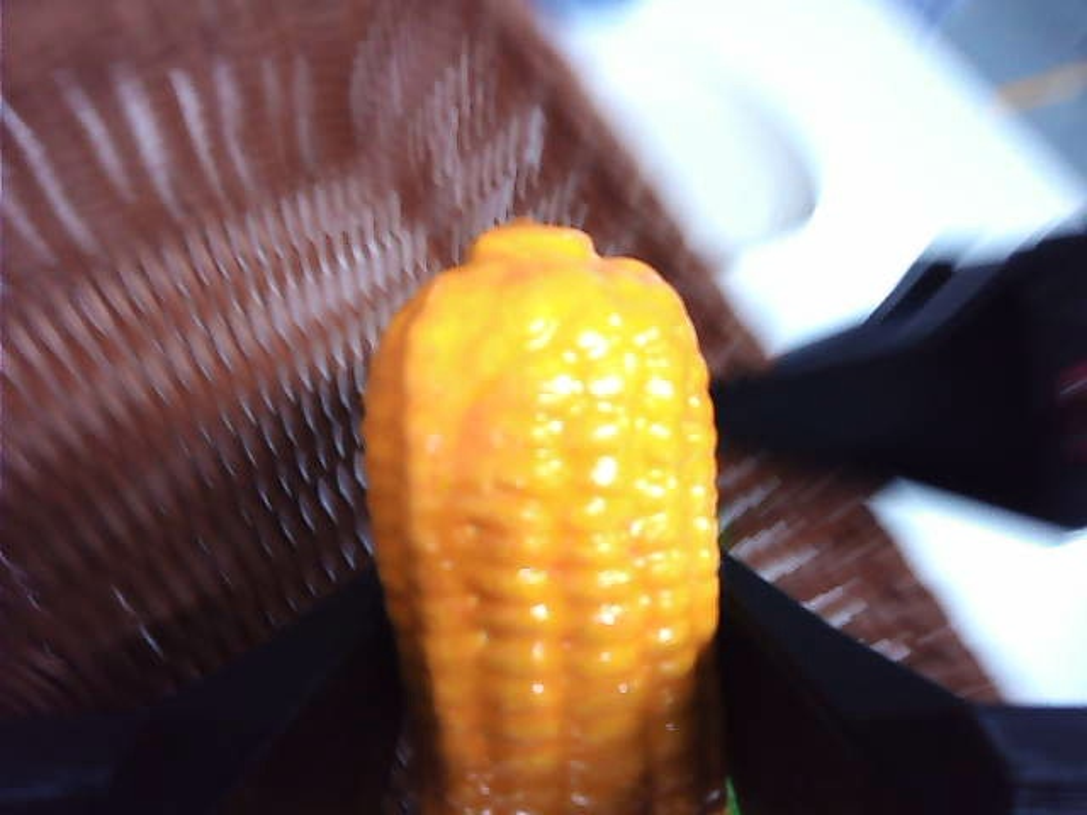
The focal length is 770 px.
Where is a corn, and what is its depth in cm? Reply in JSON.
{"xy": [544, 528], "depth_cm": 11.2}
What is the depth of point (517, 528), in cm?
11.1
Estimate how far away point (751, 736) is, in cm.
11.9
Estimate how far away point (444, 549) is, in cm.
11.4
